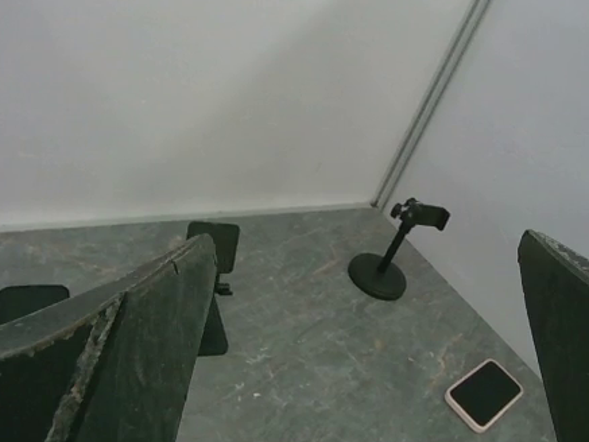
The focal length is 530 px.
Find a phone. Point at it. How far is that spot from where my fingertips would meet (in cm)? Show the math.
Where the fingertips would meet: pixel (367, 247), depth ≈ 14.9 cm
Phone: pixel (487, 391), depth ≈ 83.2 cm
Ahead = object depth - fingertip depth = 83.2 - 14.9 = 68.3 cm
Right of the fingertips ≈ 18.2 cm
Down from the fingertips ≈ 31.4 cm
Total distance = √(ahead² + right² + down²) = √(68.3² + 18.2² + 31.4²) = 77.3 cm
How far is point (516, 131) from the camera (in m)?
1.003
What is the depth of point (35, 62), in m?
0.646
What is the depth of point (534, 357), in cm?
94.7
